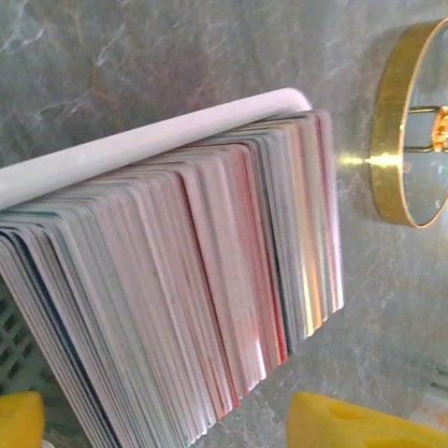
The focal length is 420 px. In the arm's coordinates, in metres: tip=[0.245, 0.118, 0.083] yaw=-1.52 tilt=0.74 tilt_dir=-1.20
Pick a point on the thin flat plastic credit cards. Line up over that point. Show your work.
Thin flat plastic credit cards: pixel (184, 302)
Where the gripper would land: (125, 383)
Error right in the picture ≈ 0.020 m
Error up in the picture ≈ 0.017 m
Picture right, in the arm's axes = (cos(yaw), sin(yaw)) = (cos(-1.52), sin(-1.52)) = (0.051, -0.999)
Picture up, in the arm's axes = (-sin(yaw), cos(yaw)) = (0.999, 0.051)
Move = error right × picture right + error up × picture up = 0.020 × (0.051, -0.999) + 0.017 × (0.999, 0.051) = (0.018, -0.019) m
Goal = tip + move = (0.245, 0.118) + (0.018, -0.019) = (0.263, 0.099) m
Length of the move = √(0.018² + (-0.019)²) = 0.026 m
Lined up to begin with (within 0.02 m)? 0.026 ≥ 0.02, so no
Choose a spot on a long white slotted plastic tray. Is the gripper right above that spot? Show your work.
Long white slotted plastic tray: pixel (67, 161)
Where the gripper would land: (125, 383)
Error right in the picture ≈ -0.005 m
Error up in the picture ≈ 0.054 m
Picture right, in the arm's axes = (cos(yaw), sin(yaw)) = (cos(-1.52), sin(-1.52)) = (0.051, -0.999)
Picture up, in the arm's axes = (-sin(yaw), cos(yaw)) = (0.999, 0.051)
Move = error right × picture right + error up × picture up = -0.005 × (0.051, -0.999) + 0.054 × (0.999, 0.051) = (0.054, 0.008) m
Goal = tip + move = (0.245, 0.118) + (0.054, 0.008) = (0.299, 0.126) m
Length of the move = √(0.054² + 0.008²) = 0.055 m
Lined up (within 0.02 m)? 0.055 ≥ 0.02, so no
